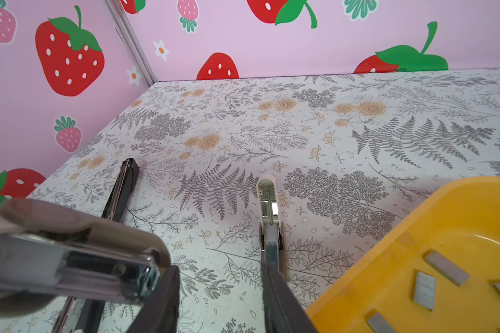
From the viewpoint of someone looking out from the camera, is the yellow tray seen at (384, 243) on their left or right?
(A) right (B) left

A

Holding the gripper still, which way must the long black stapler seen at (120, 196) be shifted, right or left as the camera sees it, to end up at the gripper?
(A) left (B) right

B

